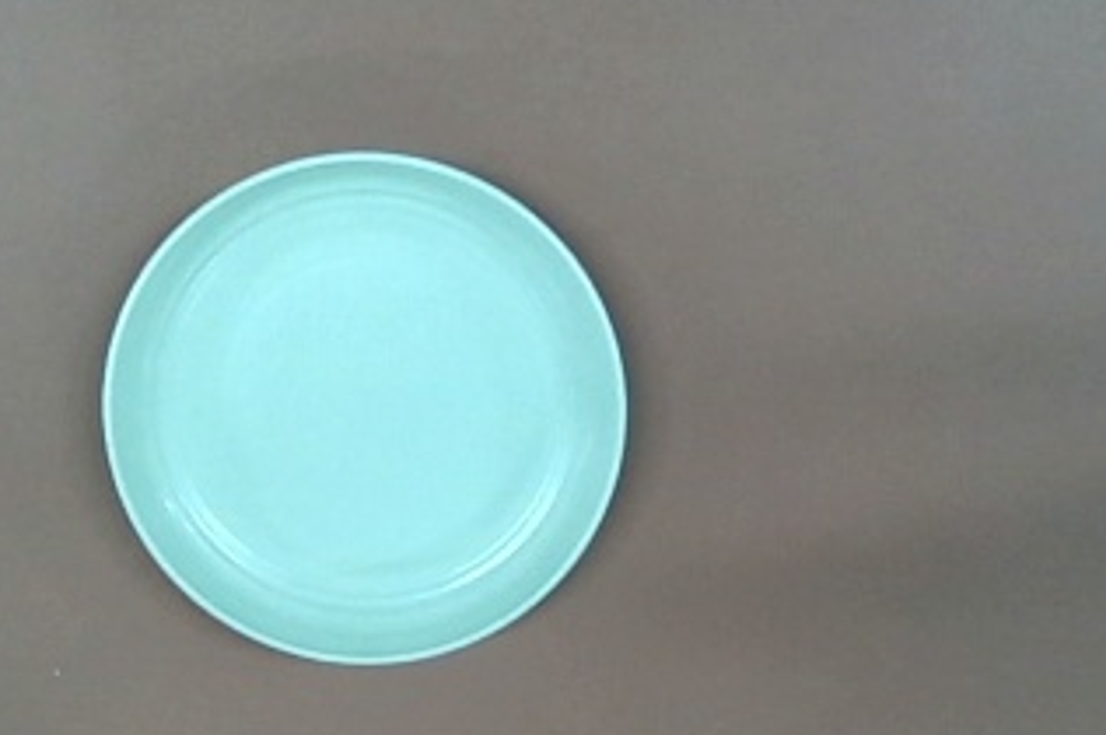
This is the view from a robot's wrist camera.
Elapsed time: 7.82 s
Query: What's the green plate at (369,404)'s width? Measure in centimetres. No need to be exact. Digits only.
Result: 20
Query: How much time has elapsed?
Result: 7.82 s
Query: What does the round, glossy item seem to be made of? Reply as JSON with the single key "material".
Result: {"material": "glazed ceramic or plastic"}
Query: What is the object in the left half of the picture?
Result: It is a plate.
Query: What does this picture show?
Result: An empty, round, pale turquoise plate with a raised rim sits on a plain grey-brown surface.
